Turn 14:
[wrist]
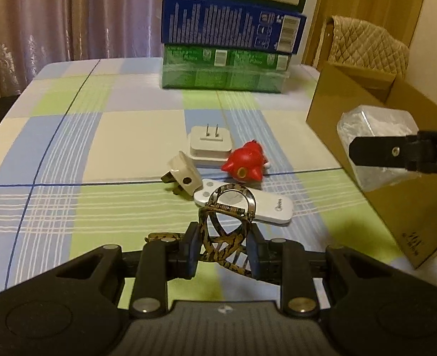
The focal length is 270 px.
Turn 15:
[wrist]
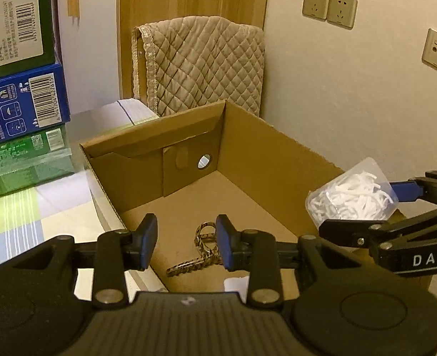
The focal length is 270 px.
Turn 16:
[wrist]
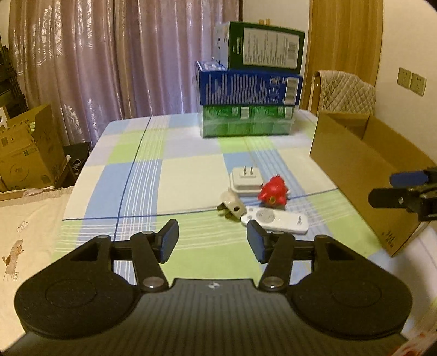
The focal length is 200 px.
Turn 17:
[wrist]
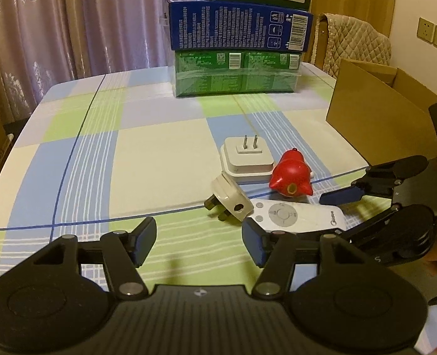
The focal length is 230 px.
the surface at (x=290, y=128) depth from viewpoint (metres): 0.380
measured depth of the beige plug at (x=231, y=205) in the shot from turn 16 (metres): 0.318
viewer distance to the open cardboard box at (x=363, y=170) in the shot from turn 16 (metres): 0.311
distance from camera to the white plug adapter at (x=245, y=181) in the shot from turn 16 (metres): 0.377
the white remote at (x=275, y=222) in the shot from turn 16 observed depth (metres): 0.317
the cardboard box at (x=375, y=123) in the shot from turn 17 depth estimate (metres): 0.294
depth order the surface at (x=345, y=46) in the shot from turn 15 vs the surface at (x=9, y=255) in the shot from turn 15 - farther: surface at (x=345, y=46) in the shot from turn 15
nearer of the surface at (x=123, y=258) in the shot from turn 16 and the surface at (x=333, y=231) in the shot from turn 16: surface at (x=123, y=258) in the shot from turn 16
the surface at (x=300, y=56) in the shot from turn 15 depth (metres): 0.738
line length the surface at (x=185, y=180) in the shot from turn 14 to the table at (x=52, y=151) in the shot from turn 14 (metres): 0.216
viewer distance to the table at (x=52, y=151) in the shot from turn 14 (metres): 0.339
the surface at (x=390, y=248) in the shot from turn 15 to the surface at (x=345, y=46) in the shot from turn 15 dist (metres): 0.693
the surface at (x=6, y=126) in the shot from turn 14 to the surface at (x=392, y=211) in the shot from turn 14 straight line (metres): 0.636
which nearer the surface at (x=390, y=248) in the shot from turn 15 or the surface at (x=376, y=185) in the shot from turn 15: surface at (x=390, y=248) in the shot from turn 15
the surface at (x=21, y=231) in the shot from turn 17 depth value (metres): 0.201
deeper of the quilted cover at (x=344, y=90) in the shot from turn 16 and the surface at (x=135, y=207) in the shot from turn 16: quilted cover at (x=344, y=90) in the shot from turn 16
